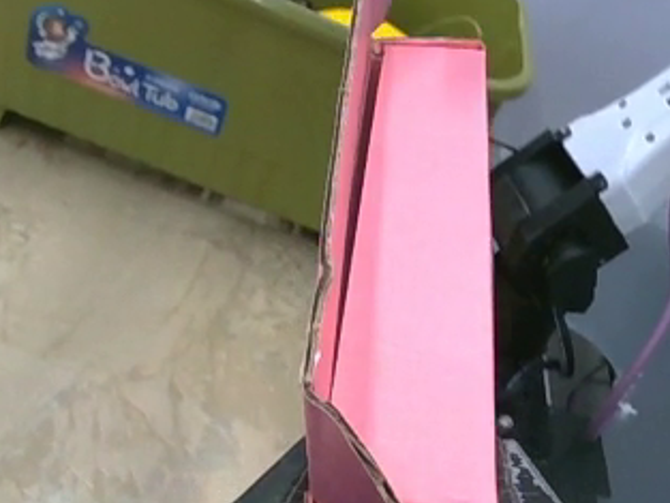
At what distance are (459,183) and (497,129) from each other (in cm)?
68.3

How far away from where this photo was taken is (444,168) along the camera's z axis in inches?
6.04

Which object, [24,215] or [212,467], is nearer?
[212,467]

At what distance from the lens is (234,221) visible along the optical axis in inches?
23.70

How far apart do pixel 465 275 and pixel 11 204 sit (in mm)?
465

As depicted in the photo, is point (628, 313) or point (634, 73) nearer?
point (628, 313)

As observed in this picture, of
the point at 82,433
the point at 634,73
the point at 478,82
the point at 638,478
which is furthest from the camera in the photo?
the point at 634,73

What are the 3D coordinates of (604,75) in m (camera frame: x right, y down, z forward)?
(0.252, -0.164, 0.763)

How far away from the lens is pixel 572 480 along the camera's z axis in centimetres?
50.0

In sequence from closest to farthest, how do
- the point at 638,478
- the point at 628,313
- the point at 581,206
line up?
the point at 581,206
the point at 638,478
the point at 628,313

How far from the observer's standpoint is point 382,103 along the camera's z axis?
17.0 cm

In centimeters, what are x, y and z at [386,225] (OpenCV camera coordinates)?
(0.9, -0.4, 14.2)

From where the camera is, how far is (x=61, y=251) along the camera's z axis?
52.5 cm

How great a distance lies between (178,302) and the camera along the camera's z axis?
20.58 inches

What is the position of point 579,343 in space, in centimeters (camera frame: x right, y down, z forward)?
(18.3, 6.9, 60.5)

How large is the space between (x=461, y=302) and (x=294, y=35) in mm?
392

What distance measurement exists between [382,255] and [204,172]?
0.453m

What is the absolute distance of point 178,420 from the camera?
1.497 feet

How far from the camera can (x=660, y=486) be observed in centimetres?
52.0

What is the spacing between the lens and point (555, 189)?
488 mm

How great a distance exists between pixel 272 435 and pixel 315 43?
225 millimetres

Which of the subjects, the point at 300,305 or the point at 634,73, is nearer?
the point at 300,305

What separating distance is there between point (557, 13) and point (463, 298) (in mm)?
671
